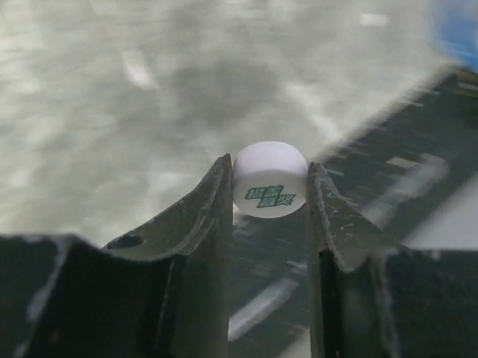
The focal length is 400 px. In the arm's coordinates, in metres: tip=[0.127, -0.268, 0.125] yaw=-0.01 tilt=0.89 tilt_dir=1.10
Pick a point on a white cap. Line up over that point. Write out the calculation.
White cap: pixel (269, 174)
Spot straight below the gripper: (275, 169)
Offset right in the image ~ -0.007 m
Offset up in the image ~ 0.000 m
Image right, in the arm's axes = (cos(yaw), sin(yaw)) = (cos(-0.01), sin(-0.01)) = (1.000, -0.010)
Image up, in the arm's axes = (-sin(yaw), cos(yaw)) = (0.010, 1.000)
Move = offset right * image right + offset up * image up = -0.007 * (1.000, -0.010) + 0.000 * (0.010, 1.000) = (-0.007, 0.000) m
Target = tip + move = (0.127, -0.268) + (-0.007, 0.000) = (0.120, -0.268) m
Distance to move = sqrt((-0.007)**2 + 0.000**2) = 0.007 m
Already lined up (within 0.02 m)? 0.007 < 0.02, so yes
